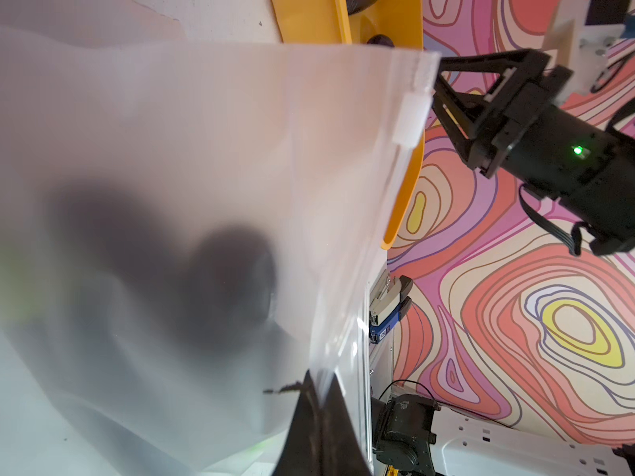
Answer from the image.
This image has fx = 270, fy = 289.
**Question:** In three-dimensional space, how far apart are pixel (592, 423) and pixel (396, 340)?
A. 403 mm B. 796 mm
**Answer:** A

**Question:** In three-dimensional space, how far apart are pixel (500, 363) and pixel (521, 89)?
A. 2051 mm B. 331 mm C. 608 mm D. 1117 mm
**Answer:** C

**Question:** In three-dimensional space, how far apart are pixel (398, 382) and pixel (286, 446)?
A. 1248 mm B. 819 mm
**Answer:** B

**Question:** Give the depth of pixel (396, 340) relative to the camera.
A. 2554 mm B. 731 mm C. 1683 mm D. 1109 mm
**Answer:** B

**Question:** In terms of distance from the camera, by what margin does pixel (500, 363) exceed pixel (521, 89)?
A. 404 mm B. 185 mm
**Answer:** A

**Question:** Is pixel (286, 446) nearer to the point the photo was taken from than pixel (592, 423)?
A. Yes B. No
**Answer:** A

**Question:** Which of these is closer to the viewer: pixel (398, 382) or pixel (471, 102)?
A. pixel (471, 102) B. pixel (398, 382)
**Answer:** A

